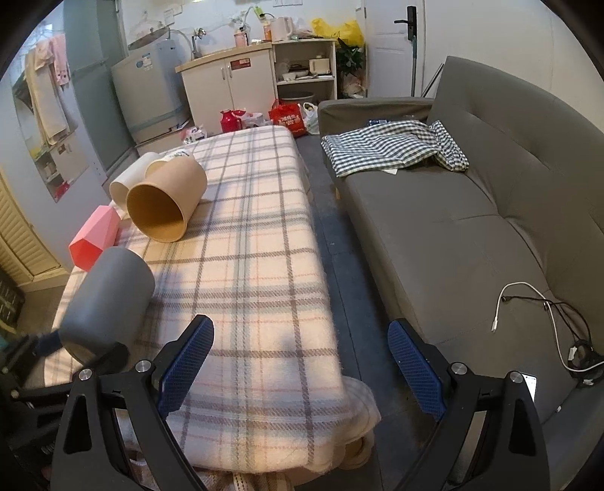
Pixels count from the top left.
point (234, 285) depth estimate:
0.212 m
depth reading for point (239, 399):
0.143 m
distance camera to point (213, 352):
0.169 m
spatial distance point (144, 339) to point (118, 257):
0.082 m
point (323, 145) camera distance:
0.830 m
measured distance point (213, 352) to point (239, 399):
0.045 m
point (144, 339) distance from lens:
0.176 m
